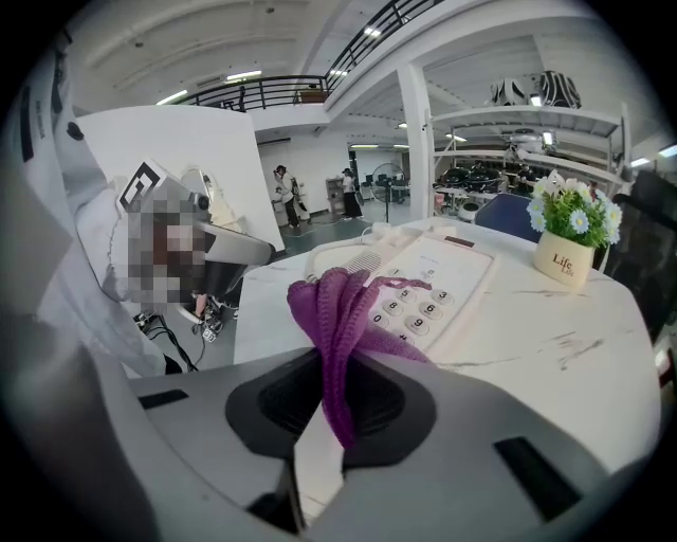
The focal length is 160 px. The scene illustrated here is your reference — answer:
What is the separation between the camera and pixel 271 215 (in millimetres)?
2102

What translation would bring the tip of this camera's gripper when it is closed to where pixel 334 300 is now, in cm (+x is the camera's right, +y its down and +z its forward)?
(0.5, -3.3, -0.7)

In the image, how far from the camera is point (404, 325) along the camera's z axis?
12.5cm

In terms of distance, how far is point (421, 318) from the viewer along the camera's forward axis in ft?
0.408

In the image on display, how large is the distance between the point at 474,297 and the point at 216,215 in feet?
7.946

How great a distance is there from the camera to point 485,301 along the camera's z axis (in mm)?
161

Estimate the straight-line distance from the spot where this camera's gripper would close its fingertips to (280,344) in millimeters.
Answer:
94

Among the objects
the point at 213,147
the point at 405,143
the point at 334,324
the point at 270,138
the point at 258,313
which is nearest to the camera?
the point at 334,324

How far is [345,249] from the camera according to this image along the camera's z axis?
1.300ft

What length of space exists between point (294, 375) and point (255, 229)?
2387 millimetres

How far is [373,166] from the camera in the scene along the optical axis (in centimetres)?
478.2

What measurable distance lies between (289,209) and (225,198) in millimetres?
2135

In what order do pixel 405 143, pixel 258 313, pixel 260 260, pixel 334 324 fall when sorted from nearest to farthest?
pixel 334 324 < pixel 260 260 < pixel 258 313 < pixel 405 143

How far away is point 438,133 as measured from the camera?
3.502 metres

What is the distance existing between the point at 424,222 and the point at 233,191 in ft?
7.343

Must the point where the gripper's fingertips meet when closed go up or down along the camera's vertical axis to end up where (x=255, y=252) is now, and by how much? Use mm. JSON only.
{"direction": "up", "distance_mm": 70}

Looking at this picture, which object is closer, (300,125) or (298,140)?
(300,125)

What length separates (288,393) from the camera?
0.226 feet

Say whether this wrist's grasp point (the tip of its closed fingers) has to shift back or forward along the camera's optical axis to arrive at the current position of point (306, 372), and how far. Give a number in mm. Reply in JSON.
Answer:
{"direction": "back", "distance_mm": 30}

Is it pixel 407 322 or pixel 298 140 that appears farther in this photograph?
pixel 298 140

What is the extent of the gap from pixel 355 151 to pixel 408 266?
18.411 feet

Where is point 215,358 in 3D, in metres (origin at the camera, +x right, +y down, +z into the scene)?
(-1.028, 0.755, 1.048)

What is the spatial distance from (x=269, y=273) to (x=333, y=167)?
5.199 meters

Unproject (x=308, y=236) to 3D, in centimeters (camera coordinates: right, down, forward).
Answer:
(-59.1, -65.9, 319.3)

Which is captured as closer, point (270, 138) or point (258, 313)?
point (258, 313)

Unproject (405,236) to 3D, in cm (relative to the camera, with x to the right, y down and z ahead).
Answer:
(10.6, -5.0, 23.4)

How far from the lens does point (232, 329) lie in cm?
131.0
